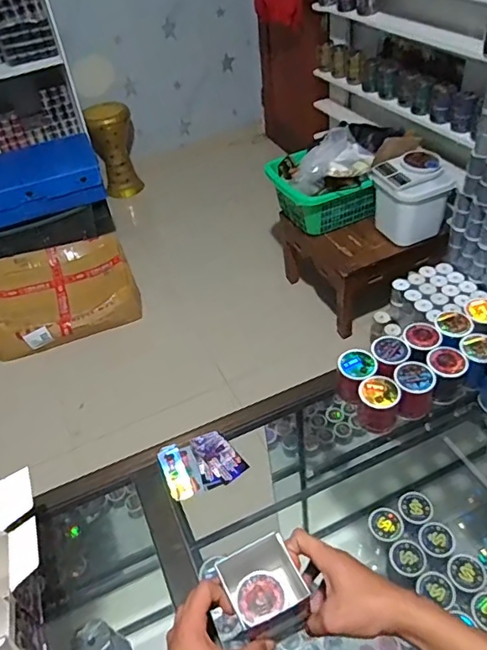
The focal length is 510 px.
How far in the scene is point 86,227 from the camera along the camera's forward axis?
2388mm

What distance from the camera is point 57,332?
2.11 metres

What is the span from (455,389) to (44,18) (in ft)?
8.15

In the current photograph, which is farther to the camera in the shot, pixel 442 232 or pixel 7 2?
pixel 7 2

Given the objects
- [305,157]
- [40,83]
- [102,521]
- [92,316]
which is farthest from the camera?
[40,83]

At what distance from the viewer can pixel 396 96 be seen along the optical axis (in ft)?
6.35

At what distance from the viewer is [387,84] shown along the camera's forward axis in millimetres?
1957

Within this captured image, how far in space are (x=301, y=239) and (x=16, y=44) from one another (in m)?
1.64

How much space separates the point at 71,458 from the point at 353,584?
144.0 centimetres

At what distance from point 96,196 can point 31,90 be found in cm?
74.7

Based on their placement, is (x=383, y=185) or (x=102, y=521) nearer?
(x=102, y=521)

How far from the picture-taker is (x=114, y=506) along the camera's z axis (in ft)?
4.09

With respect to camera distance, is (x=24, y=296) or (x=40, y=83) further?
(x=40, y=83)

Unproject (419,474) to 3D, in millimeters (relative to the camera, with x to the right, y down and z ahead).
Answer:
(434, 370, 1259)

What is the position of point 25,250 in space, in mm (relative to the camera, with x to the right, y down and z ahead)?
(-1026, -350, 2403)

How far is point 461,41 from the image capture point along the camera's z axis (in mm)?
1611

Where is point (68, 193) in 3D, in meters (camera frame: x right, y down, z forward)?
(-0.785, -0.589, 2.288)

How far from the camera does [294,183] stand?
6.029 ft

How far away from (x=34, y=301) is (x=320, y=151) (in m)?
1.33

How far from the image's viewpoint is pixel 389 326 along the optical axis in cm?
173.6

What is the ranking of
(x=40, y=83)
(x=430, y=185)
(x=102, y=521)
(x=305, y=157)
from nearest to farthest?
(x=102, y=521), (x=430, y=185), (x=305, y=157), (x=40, y=83)

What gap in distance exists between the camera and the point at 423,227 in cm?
171.7

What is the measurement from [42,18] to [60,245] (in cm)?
102.3
